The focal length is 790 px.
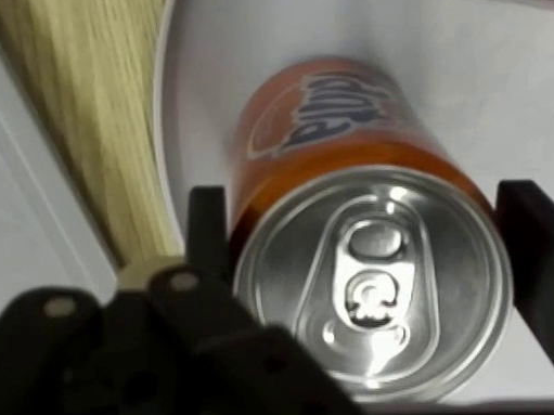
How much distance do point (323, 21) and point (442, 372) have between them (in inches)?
4.67

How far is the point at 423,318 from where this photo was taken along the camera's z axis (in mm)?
160

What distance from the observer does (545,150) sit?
0.845 ft

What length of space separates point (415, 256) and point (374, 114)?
0.038 metres

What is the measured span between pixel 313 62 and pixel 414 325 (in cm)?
10.3

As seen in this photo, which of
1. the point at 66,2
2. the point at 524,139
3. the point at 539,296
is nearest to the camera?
the point at 539,296

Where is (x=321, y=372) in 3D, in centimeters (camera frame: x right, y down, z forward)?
(0.5, 1.9, 9.3)

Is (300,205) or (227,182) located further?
(227,182)

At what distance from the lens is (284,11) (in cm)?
23.7

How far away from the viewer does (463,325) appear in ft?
0.525

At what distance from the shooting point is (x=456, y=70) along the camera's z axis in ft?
0.811

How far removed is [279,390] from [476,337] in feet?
0.263

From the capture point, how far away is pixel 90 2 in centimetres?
23.6

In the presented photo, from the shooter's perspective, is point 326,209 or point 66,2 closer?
point 326,209

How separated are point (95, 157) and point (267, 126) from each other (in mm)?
79

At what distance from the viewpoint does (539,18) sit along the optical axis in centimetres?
24.3

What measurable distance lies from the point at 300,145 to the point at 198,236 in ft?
0.117

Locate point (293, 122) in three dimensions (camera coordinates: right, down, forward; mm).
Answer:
(4, -20, 186)

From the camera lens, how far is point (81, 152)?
0.253m

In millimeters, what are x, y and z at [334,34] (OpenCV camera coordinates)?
(17, -53, 241)

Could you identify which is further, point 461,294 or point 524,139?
point 524,139

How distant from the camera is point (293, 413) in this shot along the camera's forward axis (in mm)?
86

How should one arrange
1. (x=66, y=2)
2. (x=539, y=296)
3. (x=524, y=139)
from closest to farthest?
(x=539, y=296) < (x=66, y=2) < (x=524, y=139)
